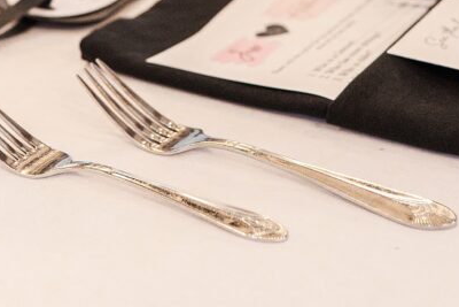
Q1. How long is the silver dinner fork at column 194, row 138 please?
Options: 185mm | 114mm
A1. 185mm

Q2. Say the depth of the silver dinner fork at column 194, row 138.
Options: 1073mm | 550mm
A2. 1073mm

